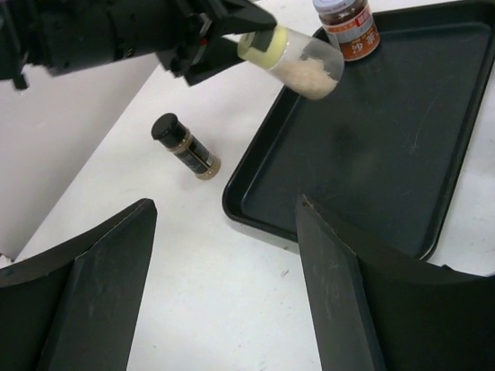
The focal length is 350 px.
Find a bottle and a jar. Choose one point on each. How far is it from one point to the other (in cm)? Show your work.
Bottle: at (308, 64), depth ≈ 36.1 cm
Jar: at (341, 3), depth ≈ 41.8 cm
Offset in the image plane ≈ 10.2 cm
Depth offset = 41.8 - 36.1 = 5.7 cm
Total distance = √(offset in the image plane² + depth offset²) = √(10.2² + 5.7²) = 11.7 cm
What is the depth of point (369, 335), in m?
0.07
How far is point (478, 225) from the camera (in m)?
0.29
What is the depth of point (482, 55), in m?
0.38
